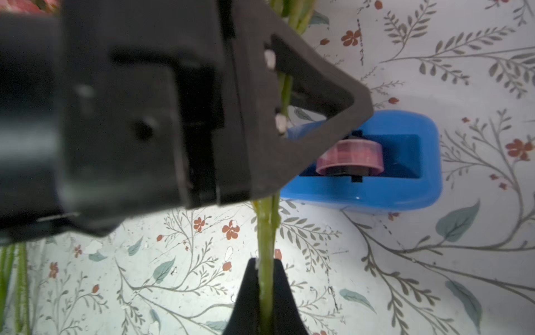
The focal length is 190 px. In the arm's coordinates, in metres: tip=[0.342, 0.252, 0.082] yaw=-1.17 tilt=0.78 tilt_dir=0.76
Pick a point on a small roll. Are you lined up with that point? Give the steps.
Small roll: pixel (352, 152)
Spot straight below the gripper: (291, 250)
Error right in the picture ≈ 0.047 m
Error up in the picture ≈ 0.056 m
Picture right, in the arm's axes = (cos(yaw), sin(yaw)) = (cos(-1.17), sin(-1.17)) = (0.390, -0.921)
Picture up, in the arm's axes = (-sin(yaw), cos(yaw)) = (0.921, 0.390)
Move = error right × picture right + error up × picture up = 0.047 × (0.390, -0.921) + 0.056 × (0.921, 0.390) = (0.070, -0.021) m
New position = tip + move = (0.342, 0.252) + (0.070, -0.021) = (0.412, 0.231) m
Distance to move = √(0.070² + (-0.021)²) = 0.073 m
Lined up (within 0.02 m)? 0.073 ≥ 0.02, so no
